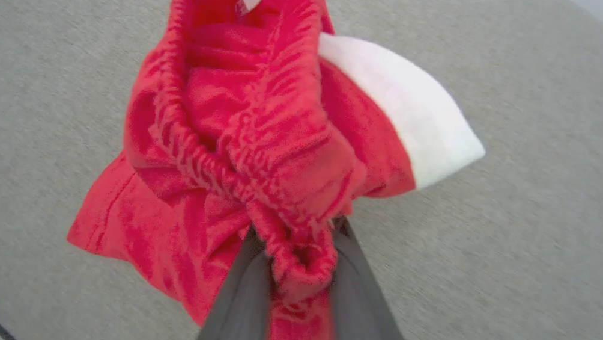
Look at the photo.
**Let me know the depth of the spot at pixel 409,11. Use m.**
Approximately 0.221 meters.

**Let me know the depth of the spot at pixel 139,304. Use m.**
Approximately 0.171 meters.

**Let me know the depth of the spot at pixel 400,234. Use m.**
Approximately 0.181 meters.

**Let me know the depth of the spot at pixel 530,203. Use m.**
Approximately 0.192 meters.

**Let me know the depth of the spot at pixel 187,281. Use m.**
Approximately 0.127 meters.

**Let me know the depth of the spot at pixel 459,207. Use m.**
Approximately 0.187 meters.

